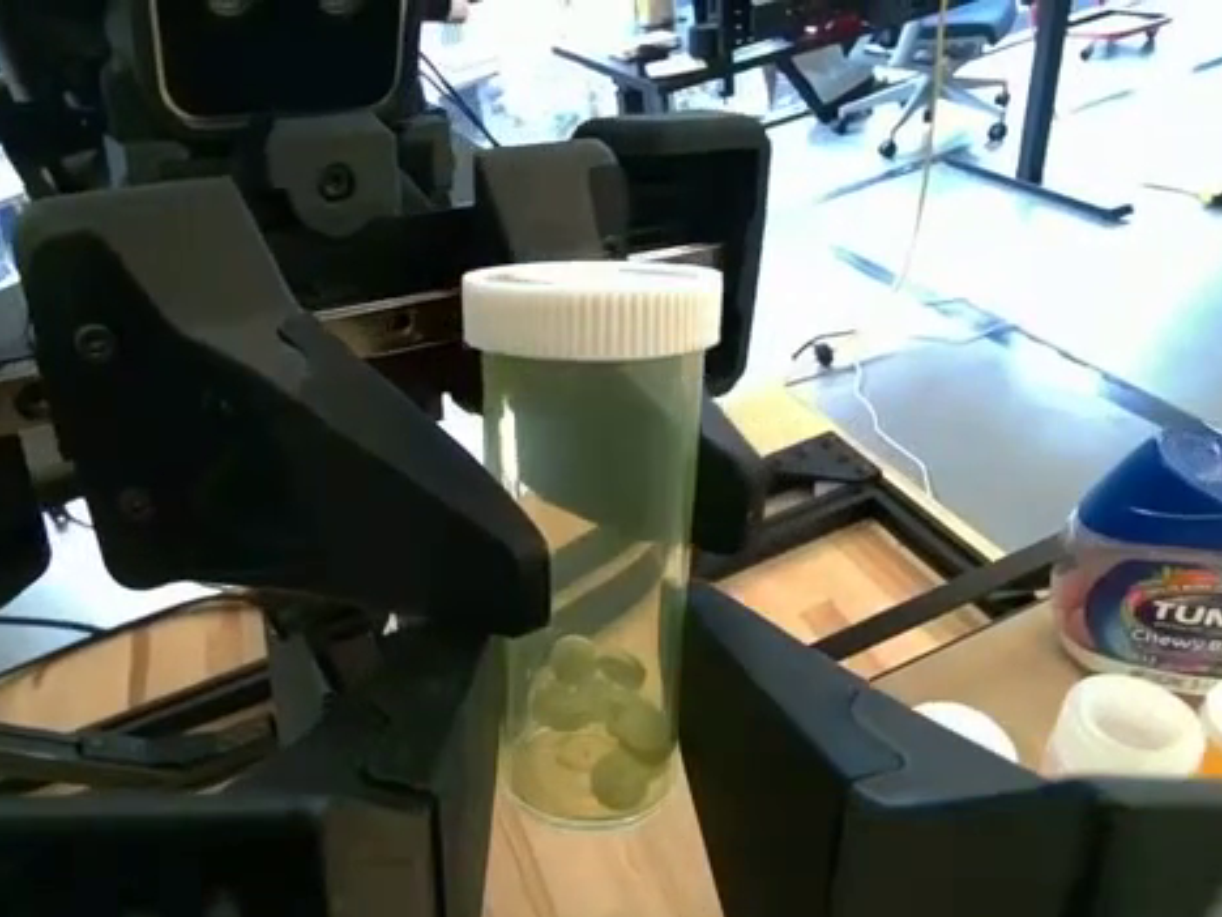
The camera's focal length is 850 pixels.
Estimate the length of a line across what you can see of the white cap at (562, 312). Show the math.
Physical size: about 2.7 cm
Endpoints: (463, 312), (719, 312)
Apparent size = 719 - 463 = 256 px
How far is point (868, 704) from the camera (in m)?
0.072
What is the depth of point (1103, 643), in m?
0.289
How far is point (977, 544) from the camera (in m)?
0.540
